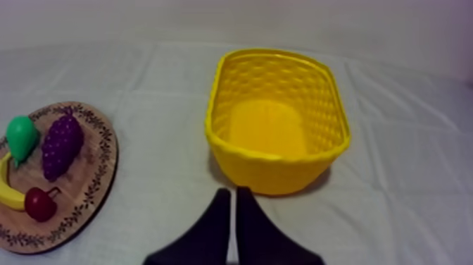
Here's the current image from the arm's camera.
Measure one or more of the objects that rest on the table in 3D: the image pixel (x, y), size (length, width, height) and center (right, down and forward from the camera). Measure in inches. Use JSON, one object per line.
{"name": "yellow basket", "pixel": [275, 120], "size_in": [8.7, 7.2, 4.3], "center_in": [2.3, -0.8, 15.8]}

